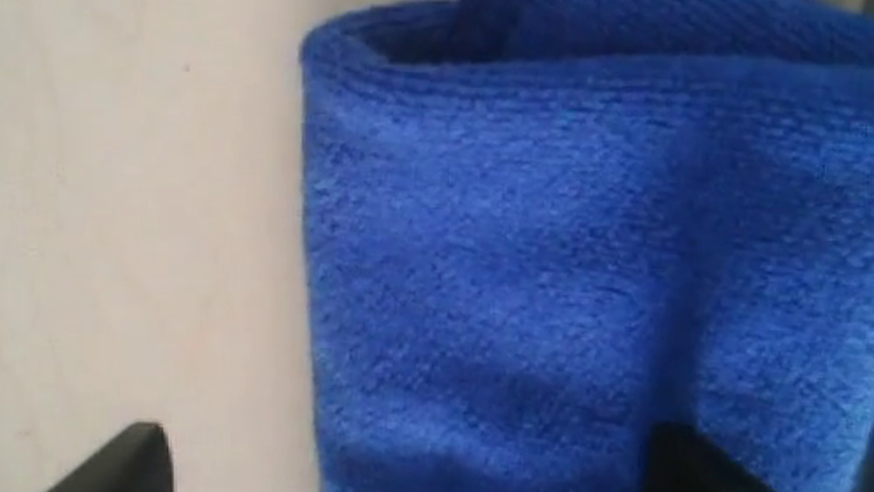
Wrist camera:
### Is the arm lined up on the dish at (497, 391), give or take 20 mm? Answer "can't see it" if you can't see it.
can't see it

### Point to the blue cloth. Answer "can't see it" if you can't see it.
(562, 290)

